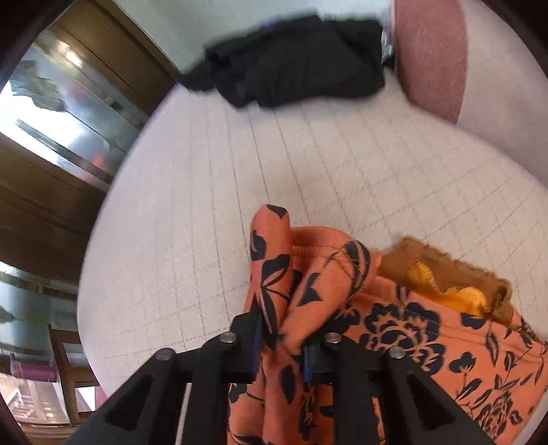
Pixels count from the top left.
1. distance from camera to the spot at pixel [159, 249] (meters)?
approximately 0.223 m
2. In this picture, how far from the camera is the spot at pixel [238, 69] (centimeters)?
approximately 20.6 cm
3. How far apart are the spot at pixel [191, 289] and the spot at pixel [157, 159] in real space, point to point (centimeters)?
approximately 23.3 cm
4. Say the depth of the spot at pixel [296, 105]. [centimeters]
approximately 22.5 cm
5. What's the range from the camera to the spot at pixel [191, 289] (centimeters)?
approximately 19.2 cm
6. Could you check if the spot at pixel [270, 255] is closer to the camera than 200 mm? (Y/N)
Y
